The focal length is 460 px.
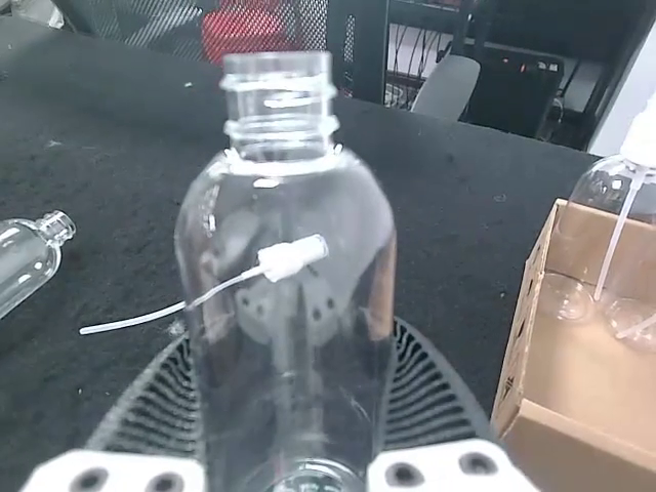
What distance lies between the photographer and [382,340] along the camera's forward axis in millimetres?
135

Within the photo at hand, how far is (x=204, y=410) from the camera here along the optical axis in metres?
0.129

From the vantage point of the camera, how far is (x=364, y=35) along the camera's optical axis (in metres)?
0.576

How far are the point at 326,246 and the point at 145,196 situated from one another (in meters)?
0.240

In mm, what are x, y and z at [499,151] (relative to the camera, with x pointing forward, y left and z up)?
(370, -141, 71)

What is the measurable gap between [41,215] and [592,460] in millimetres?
327

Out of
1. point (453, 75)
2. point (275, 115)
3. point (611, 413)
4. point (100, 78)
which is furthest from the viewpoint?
point (453, 75)

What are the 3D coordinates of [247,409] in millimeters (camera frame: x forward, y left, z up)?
(128, 20, -46)

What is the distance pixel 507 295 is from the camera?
267 mm

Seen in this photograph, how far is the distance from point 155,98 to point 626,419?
1.345 ft

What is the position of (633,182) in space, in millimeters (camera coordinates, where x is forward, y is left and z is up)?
(235, -157, 29)

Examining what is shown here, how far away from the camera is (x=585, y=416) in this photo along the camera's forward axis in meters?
0.229

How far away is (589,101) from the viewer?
1.760 meters

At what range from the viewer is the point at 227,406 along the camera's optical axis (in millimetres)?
128

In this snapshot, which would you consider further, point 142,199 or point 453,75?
point 453,75

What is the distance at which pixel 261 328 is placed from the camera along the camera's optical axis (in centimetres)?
12.2

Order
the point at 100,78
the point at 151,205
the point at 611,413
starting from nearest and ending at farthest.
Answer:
the point at 611,413 < the point at 151,205 < the point at 100,78

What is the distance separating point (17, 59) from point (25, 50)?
0.078ft

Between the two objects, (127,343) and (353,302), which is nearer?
(353,302)

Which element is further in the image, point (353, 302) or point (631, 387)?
point (631, 387)

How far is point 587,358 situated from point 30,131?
42.2 centimetres

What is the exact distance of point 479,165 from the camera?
0.356m

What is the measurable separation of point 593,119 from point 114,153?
187.0cm
